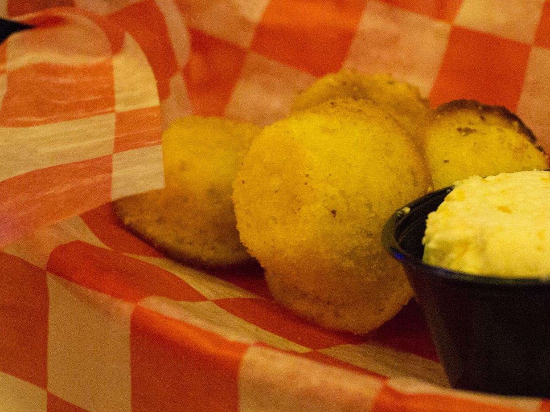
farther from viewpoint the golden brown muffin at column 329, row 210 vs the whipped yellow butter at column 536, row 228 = The golden brown muffin.
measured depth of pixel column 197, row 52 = 333 mm.
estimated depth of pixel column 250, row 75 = 330 mm.
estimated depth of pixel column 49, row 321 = 227 mm.
